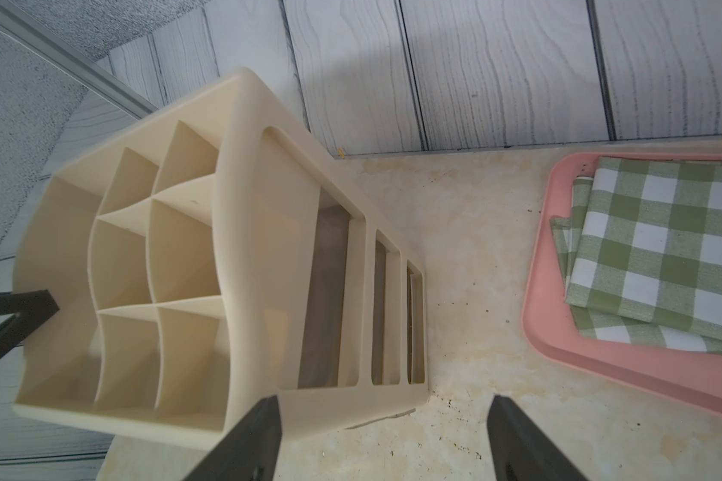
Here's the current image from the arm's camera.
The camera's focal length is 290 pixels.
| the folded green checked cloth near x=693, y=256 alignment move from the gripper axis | 26.7 centimeters right / 3.7 centimeters down. |
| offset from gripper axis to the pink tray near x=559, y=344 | 16.7 centimeters right / 12.3 centimeters down. |
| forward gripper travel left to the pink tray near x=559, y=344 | 14.8 centimeters. |
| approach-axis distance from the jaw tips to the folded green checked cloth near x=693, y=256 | 15.9 centimeters. |
